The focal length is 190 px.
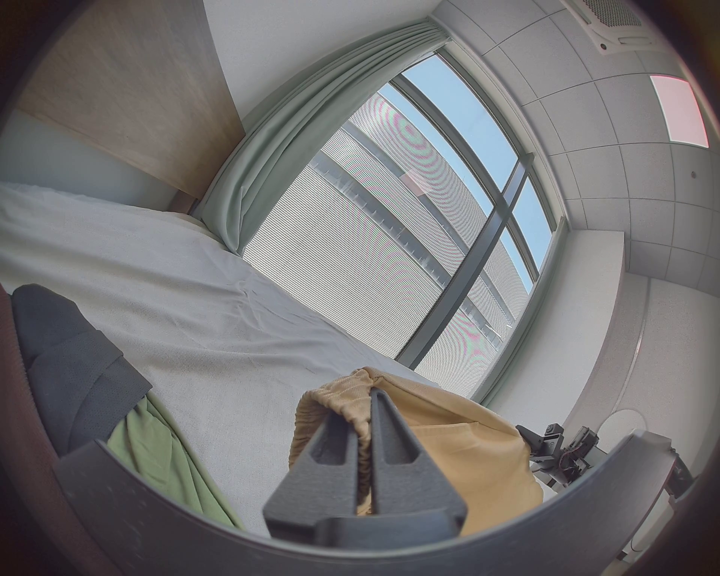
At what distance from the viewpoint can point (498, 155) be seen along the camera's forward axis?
1409 millimetres

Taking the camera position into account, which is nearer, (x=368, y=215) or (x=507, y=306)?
(x=368, y=215)

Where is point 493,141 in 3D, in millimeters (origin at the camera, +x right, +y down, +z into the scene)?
(1304, -1435, 1358)

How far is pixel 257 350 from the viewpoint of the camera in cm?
31.1

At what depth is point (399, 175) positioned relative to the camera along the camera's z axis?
112.7 cm

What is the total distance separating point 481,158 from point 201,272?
206.1 cm

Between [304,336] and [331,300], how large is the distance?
57.0 cm

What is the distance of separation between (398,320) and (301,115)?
133.1cm

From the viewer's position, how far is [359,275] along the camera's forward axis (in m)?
1.157

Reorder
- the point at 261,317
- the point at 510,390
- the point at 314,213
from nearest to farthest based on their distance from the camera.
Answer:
the point at 261,317 < the point at 314,213 < the point at 510,390

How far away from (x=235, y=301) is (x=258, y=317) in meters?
0.067

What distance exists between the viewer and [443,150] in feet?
3.976

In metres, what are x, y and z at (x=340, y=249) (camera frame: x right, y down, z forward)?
(-0.108, -0.224, 1.081)

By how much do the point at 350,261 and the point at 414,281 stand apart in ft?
1.626

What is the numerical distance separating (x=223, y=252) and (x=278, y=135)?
56.7cm

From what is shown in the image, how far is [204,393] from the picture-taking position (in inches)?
6.39

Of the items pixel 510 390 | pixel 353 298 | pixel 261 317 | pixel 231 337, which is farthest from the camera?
pixel 510 390

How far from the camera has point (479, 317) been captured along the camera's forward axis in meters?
1.504

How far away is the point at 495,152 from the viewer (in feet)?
4.547

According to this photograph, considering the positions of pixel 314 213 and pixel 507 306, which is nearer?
pixel 314 213

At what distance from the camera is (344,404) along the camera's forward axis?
0.220 ft

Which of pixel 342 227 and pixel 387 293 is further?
pixel 387 293

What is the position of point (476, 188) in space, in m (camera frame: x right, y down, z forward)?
(1.002, -0.861, 1.389)
